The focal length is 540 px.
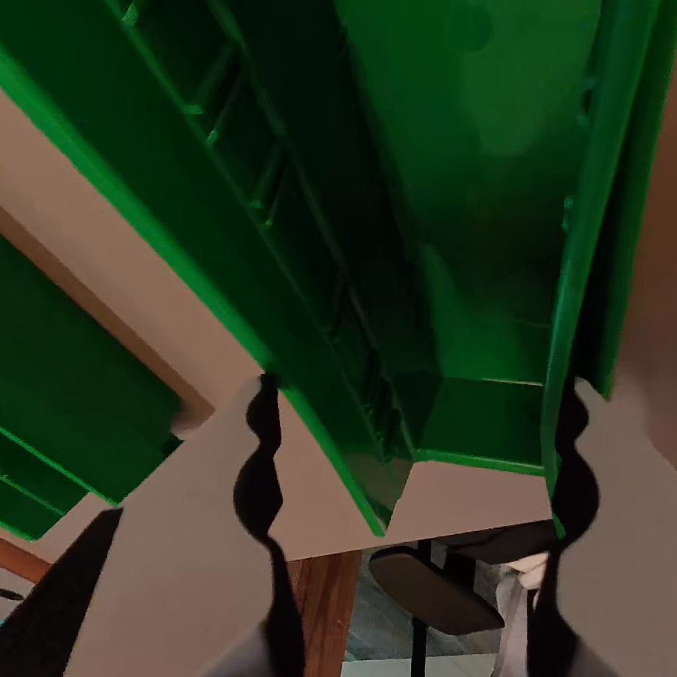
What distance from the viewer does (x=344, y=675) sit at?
120.36 inches

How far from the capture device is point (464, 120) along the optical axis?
179 millimetres

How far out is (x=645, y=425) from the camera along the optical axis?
33.7 cm

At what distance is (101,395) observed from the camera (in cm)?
35.7

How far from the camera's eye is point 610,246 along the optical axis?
0.400 feet

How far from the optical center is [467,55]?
0.166 m

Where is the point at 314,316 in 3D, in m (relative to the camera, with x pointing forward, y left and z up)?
(0.166, 0.006, 0.004)

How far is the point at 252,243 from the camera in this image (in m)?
0.143

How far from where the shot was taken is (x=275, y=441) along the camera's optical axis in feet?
0.418

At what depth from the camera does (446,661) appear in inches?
101.78
